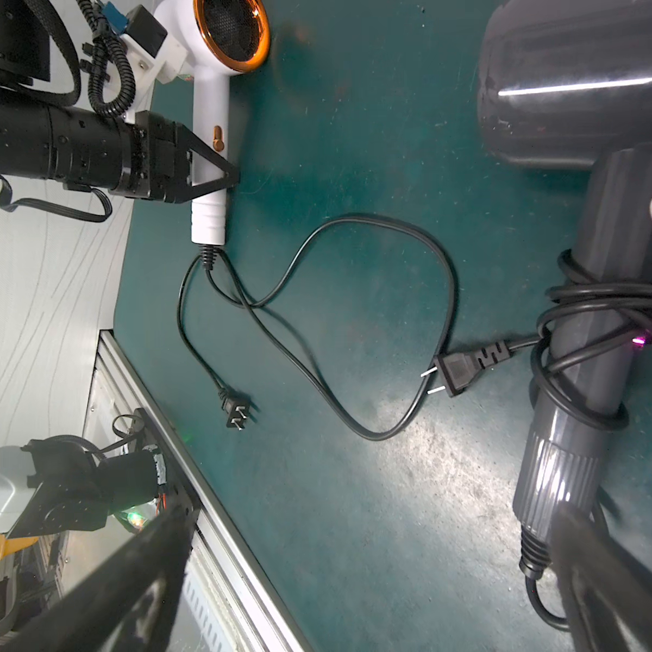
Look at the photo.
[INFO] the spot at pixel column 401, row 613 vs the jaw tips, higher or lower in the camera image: lower
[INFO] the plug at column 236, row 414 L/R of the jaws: left
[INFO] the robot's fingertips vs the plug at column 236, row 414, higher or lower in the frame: lower
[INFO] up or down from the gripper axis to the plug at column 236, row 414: down
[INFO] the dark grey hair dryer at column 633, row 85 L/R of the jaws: right
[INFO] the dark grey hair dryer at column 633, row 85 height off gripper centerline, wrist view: up by 9.9 cm
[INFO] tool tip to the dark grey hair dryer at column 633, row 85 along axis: 9.8 cm
